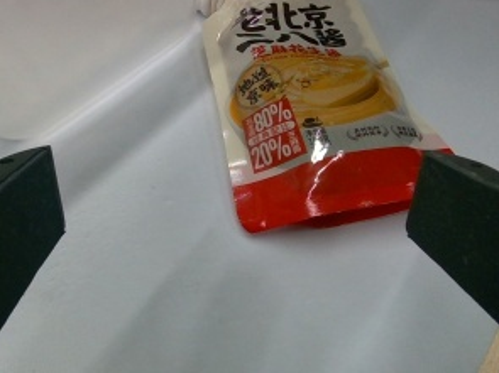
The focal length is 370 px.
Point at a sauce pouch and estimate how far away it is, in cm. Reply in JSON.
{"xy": [313, 102], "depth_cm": 15.7}
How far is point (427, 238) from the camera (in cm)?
8.5
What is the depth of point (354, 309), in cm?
13.1
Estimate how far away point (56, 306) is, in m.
0.140
